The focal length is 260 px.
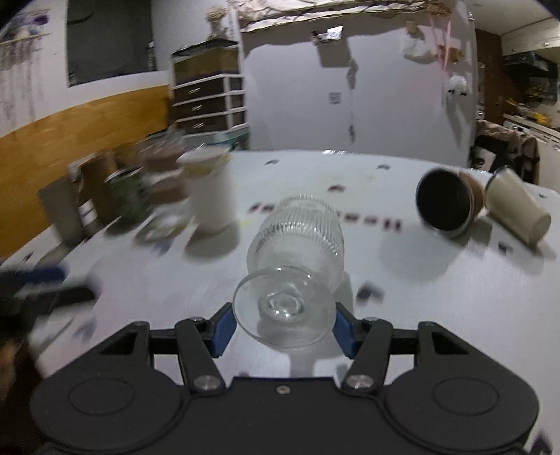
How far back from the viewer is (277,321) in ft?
0.404

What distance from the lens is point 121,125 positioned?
42.44 inches

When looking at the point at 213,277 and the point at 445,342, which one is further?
the point at 213,277

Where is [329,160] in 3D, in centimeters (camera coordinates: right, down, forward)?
(9.9, -19.2, 57.3)

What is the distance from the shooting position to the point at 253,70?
43.75 inches

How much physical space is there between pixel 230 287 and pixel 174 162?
20.7 cm

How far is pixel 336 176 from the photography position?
47.7 cm

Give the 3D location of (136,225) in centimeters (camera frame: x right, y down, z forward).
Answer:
(-24.4, -3.0, 37.4)

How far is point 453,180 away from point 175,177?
36.4 cm

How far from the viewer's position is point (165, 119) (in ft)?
4.429

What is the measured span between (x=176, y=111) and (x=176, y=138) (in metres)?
1.053

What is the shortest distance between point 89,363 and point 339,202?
369 mm

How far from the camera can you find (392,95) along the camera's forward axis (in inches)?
37.64

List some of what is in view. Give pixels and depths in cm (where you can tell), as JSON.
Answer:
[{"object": "clear ribbed glass cup", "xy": [294, 252]}, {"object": "brown cup", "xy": [447, 201], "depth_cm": 27.2}, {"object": "beige cup", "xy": [518, 207]}]

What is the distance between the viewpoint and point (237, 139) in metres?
1.219

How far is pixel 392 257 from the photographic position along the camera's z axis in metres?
0.259

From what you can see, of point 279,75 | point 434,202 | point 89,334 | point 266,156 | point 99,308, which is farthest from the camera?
point 279,75

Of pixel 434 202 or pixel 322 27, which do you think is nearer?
pixel 434 202
